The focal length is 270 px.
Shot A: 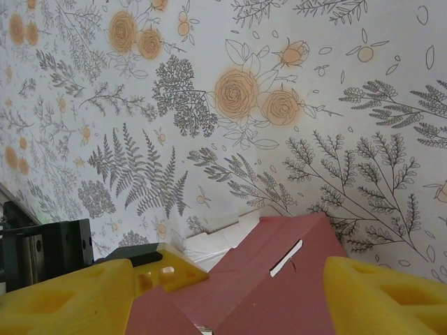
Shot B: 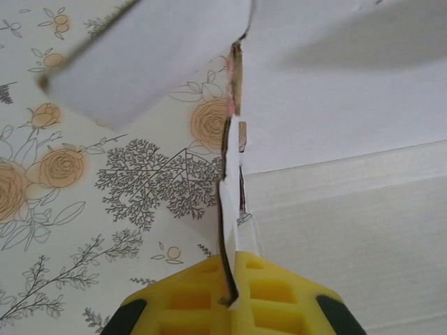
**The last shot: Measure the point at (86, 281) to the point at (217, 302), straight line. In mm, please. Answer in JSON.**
{"estimate_mm": 125}

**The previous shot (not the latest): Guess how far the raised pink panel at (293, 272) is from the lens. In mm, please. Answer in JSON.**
{"estimate_mm": 159}

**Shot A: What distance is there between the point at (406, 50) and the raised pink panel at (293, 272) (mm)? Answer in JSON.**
{"estimate_mm": 150}

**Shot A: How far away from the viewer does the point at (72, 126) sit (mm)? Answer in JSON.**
{"estimate_mm": 348}

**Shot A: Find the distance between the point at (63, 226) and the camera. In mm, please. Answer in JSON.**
{"estimate_mm": 162}

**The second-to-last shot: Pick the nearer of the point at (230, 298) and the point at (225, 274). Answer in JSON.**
{"estimate": "point at (230, 298)"}

